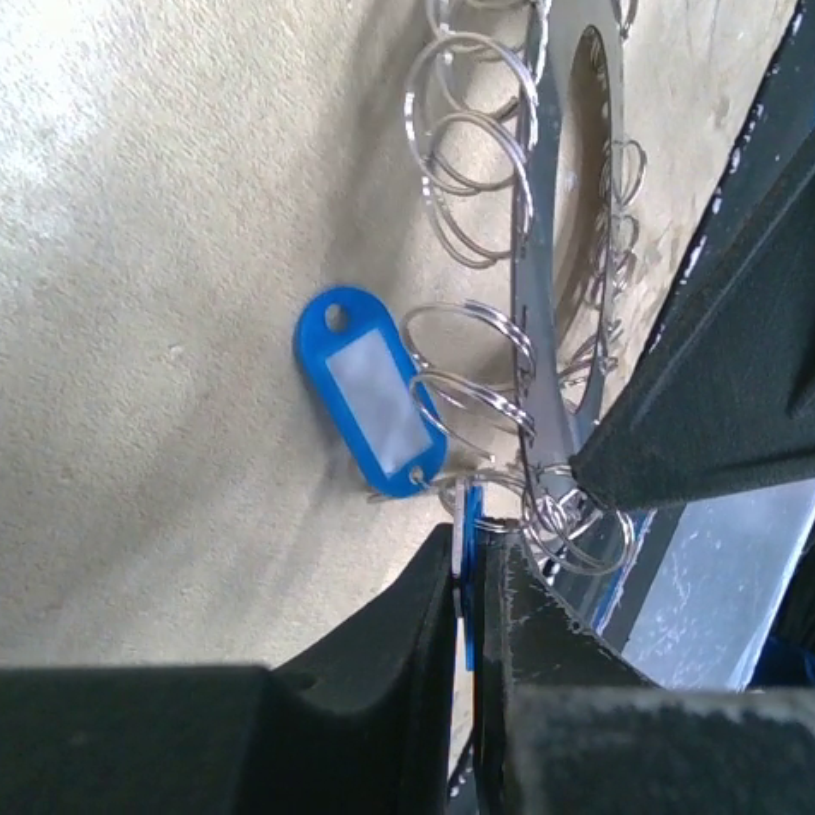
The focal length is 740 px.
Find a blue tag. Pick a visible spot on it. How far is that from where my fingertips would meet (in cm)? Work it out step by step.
Where the fingertips would meet: at (480, 531), depth ≈ 14.8 cm
Blue tag: at (355, 360), depth ≈ 15.1 cm
Forward = object depth − fingertip depth = 15.1 − 14.8 = 0.3 cm
Right of the fingertips ≈ -2.6 cm
Down from the fingertips ≈ -3.4 cm
Straight-line distance = √(forward² + right² + down²) = √(0.3² + (-2.6)² + (-3.4)²) = 4.3 cm
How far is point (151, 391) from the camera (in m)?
0.126
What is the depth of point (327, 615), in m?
0.185
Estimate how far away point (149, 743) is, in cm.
3.2
